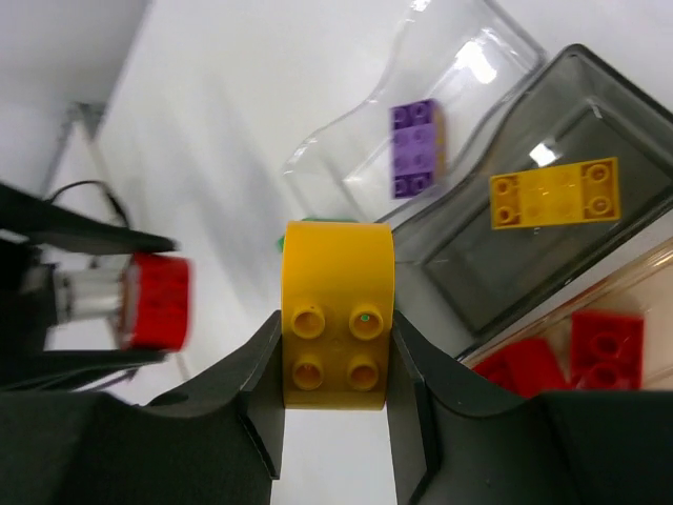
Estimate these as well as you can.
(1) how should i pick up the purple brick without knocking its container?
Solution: come straight down from above and pinch it by its long sides, keeping the fingers clear of the bin's walls.
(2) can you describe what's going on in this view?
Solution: a dark two-fingered gripper is holding a yellow toy brick above a white surface. clear, smoky grey and orange-tinted bins sit on the right with purple, yellow and red bricks in them. on the left, another gripper, out of focus, has a red piece between its fingers.
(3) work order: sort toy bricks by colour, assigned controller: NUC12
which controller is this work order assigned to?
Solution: NUC12
(4) Jaw opening for the yellow brick located at (337, 263)?
Solution: 3.1 cm.
